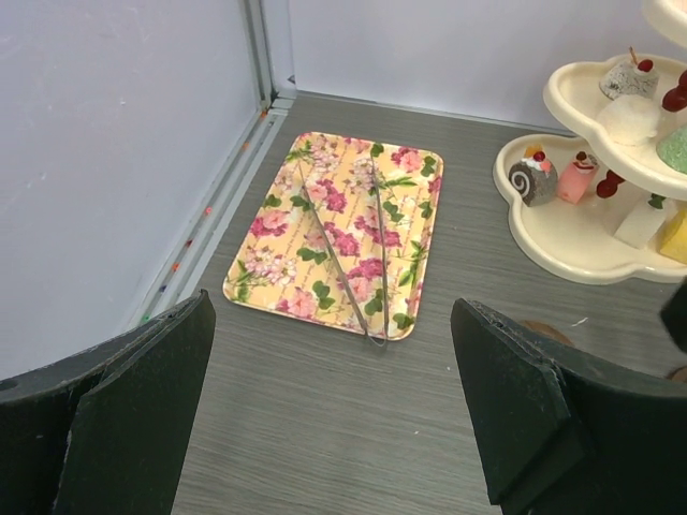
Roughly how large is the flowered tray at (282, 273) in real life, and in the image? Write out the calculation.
True size ≈ 21.7 cm
Edge pixels: (258, 214), (428, 249)
Size in the image = √((428 - 258)² + (249 - 214)²) = 174 px
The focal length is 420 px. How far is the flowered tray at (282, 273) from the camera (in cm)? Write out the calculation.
Depth = focal length × true size / size in the image = 420 × 21.7 / 174 = 52.4 cm
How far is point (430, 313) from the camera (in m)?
0.46
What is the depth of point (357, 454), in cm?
37.7
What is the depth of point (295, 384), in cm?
41.4
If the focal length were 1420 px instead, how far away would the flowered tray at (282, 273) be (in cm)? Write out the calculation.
Depth = focal length × true size / size in the image = 1420 × 21.7 / 174 = 177.1 cm
